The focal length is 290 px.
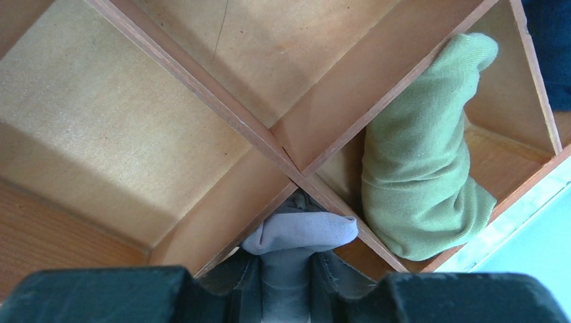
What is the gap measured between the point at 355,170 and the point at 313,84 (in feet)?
0.164

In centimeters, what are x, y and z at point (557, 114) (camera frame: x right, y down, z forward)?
(12.6, -2.4, 13.6)

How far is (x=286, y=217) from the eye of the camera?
0.099 meters

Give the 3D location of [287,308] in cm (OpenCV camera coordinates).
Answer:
(-0.1, 5.3, 10.8)

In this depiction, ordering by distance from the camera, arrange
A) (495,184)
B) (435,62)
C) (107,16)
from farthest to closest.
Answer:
(495,184) → (435,62) → (107,16)

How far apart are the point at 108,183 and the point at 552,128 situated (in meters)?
0.183

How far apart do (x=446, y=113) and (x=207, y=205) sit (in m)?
0.099

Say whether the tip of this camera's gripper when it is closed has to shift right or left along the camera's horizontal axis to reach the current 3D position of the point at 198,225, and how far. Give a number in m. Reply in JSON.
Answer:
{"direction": "left", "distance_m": 0.036}

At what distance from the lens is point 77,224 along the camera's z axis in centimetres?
12.0

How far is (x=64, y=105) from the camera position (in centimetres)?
10.3

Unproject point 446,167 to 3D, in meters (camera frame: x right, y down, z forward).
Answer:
(0.062, 0.001, 0.116)

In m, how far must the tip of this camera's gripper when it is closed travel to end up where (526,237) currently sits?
0.264

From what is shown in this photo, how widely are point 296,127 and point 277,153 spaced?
0.090 feet

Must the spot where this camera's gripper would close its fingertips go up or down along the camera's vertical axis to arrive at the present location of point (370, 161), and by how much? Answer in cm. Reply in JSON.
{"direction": "up", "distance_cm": 3.8}

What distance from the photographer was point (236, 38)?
110mm

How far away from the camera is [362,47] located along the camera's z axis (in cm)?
11.8

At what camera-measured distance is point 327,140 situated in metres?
0.094

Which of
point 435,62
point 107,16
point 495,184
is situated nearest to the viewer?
point 107,16

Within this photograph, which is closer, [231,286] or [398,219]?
[231,286]

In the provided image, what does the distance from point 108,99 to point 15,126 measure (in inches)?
1.27

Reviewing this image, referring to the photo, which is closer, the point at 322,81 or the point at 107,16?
the point at 107,16

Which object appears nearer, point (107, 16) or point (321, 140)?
point (107, 16)

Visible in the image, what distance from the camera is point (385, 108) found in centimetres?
11.0

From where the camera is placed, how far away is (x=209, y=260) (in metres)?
0.098

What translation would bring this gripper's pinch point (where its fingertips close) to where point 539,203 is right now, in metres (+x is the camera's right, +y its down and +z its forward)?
(0.200, -0.005, 0.083)

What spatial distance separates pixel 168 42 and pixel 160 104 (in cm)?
3.3

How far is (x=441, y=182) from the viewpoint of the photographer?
0.384ft
